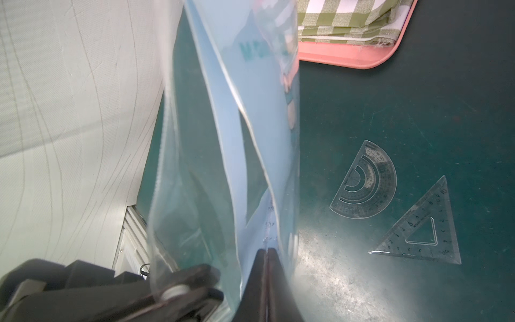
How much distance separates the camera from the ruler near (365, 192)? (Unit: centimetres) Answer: About 23.5 centimetres
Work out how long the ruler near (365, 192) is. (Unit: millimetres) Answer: About 88 millimetres
